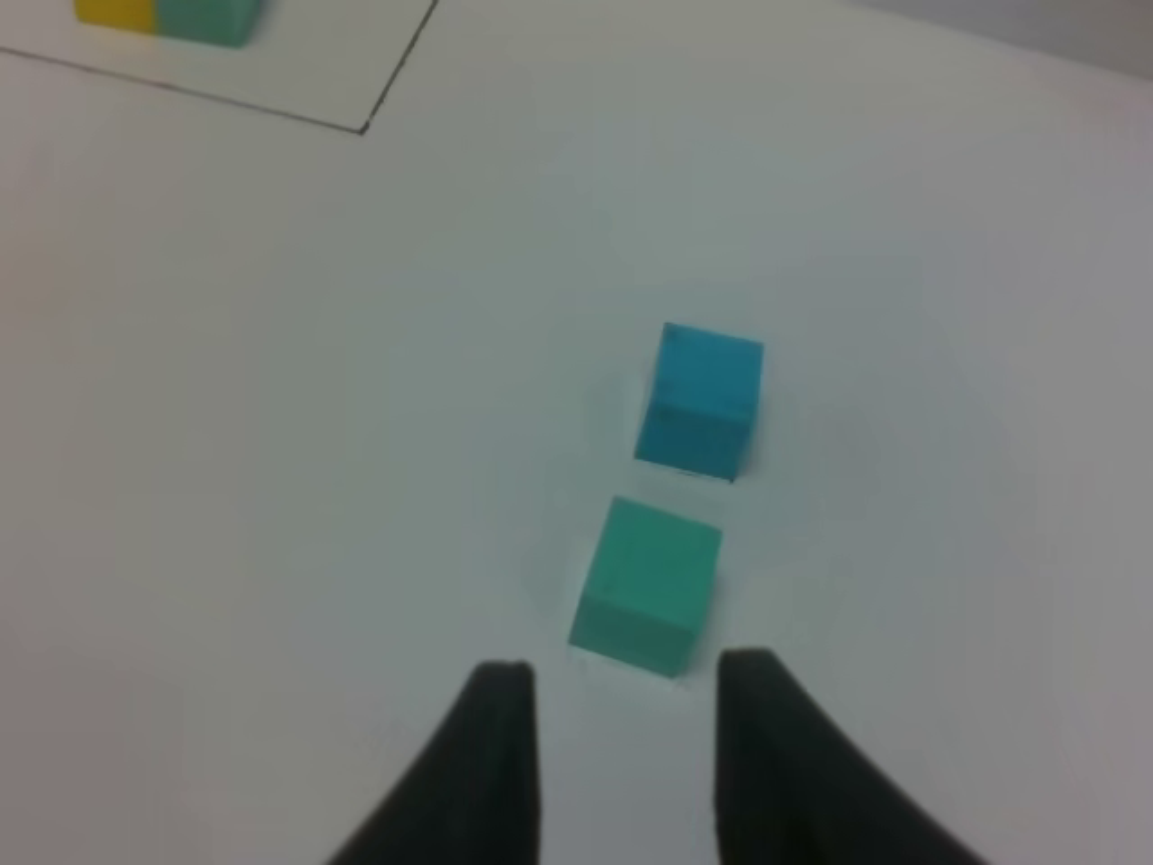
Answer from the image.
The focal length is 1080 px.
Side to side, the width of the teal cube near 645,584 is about 0.041 meters.
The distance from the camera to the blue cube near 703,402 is 0.405 meters.
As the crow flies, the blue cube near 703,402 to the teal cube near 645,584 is 0.081 meters.
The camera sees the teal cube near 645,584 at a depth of 0.358 meters.
